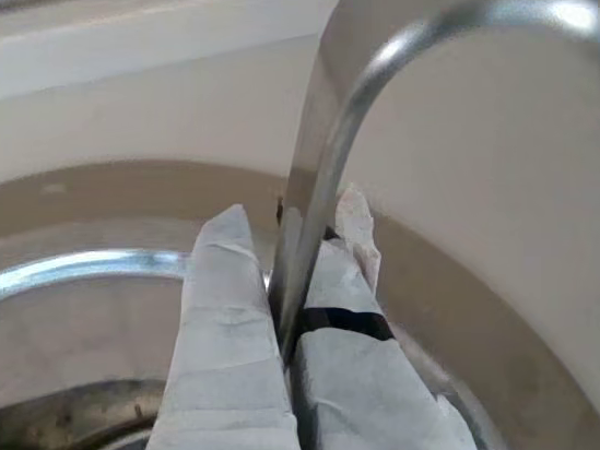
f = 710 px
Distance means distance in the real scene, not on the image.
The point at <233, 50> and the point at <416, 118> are 7.6 centimetres apart.
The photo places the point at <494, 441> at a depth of 21.9 centimetres.
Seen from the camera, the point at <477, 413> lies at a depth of 22.2 centimetres.
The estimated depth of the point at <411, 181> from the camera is 26.3 centimetres.
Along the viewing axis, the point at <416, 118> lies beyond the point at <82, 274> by 5.2 centimetres.
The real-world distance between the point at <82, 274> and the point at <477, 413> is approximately 13.2 centimetres.
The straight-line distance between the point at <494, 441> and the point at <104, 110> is 17.8 centimetres.
